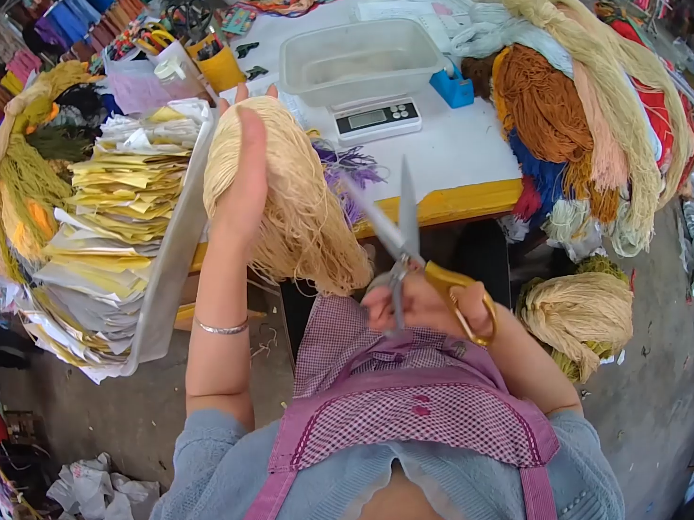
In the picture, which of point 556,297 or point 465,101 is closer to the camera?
point 465,101

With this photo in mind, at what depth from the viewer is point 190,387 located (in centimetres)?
29.6

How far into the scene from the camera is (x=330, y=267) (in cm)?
43.8

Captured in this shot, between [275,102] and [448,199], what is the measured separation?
0.961 ft

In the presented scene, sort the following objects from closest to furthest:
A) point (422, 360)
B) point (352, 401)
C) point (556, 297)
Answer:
point (352, 401) → point (422, 360) → point (556, 297)

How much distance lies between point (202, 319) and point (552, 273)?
3.707ft

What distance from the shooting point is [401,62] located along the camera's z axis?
18.40 inches

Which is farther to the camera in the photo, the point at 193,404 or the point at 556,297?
the point at 556,297

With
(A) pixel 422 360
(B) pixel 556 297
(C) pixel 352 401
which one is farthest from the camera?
(B) pixel 556 297

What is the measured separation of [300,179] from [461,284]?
0.588ft

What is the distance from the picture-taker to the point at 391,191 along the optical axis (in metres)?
0.452

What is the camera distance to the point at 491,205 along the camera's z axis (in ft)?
1.397

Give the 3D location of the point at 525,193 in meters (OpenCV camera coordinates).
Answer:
(0.297, -0.108, 0.409)

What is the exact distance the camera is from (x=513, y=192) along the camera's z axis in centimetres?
42.1

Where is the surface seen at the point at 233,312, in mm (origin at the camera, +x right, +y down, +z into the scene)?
(-117, 54, 284)

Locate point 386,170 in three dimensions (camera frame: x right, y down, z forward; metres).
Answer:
(0.066, -0.147, 0.465)

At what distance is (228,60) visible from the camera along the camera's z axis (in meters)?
0.494

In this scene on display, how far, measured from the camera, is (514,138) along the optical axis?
404mm

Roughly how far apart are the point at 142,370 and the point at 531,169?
5.058ft

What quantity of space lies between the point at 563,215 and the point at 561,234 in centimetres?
4.8

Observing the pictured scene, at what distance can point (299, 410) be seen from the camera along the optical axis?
0.923 ft

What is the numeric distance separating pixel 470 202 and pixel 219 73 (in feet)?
1.867
